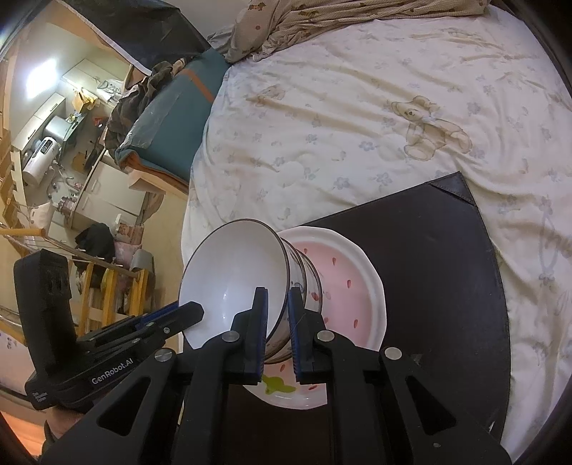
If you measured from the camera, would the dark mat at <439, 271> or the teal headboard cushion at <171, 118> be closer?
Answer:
The dark mat.
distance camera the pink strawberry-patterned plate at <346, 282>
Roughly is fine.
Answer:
215 millimetres.
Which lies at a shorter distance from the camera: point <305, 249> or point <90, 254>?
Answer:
Point <305, 249>.
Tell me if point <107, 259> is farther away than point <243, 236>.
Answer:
Yes.
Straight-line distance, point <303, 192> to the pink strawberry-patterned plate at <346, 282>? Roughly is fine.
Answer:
159 millimetres.
